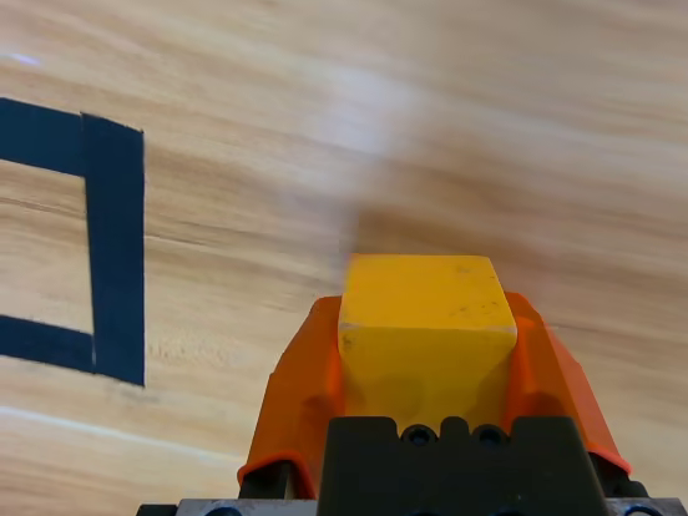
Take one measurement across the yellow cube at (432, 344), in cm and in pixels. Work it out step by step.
Actual size ≈ 4.2 cm
Endpoints: (339, 344), (516, 344)
Size in the image = 516 − 339 = 177 px
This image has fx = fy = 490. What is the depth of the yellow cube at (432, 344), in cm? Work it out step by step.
Distance = focal length × actual size / size in the image = 490 × 4.2 / 177 = 11.6 cm
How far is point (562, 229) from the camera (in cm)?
15.6
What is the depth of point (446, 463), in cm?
7.5
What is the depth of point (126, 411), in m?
0.20
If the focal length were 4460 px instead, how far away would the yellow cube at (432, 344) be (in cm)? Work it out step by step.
Distance = focal length × actual size / size in the image = 4460 × 4.2 / 177 = 105.8 cm
